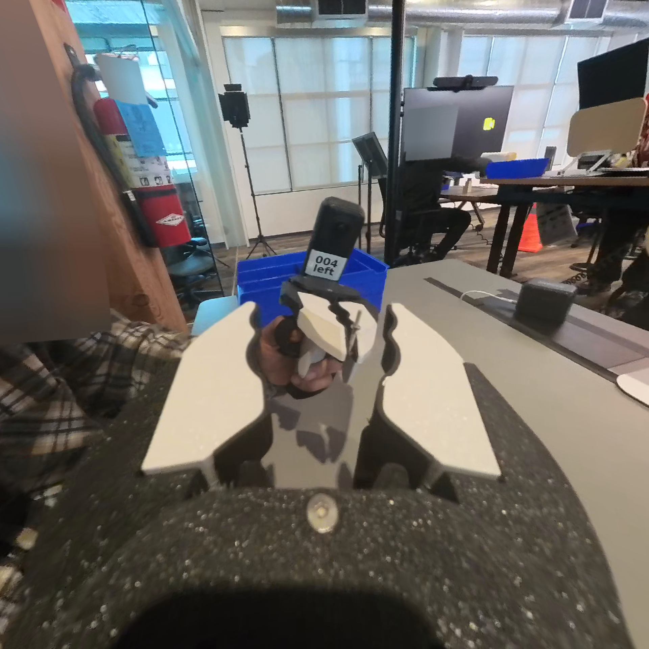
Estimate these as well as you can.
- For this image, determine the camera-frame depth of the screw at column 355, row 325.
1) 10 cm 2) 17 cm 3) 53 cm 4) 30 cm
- 2
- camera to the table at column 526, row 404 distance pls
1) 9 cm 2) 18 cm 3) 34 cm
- 3
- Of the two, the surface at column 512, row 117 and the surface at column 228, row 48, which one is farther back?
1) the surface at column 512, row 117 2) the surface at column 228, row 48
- 1
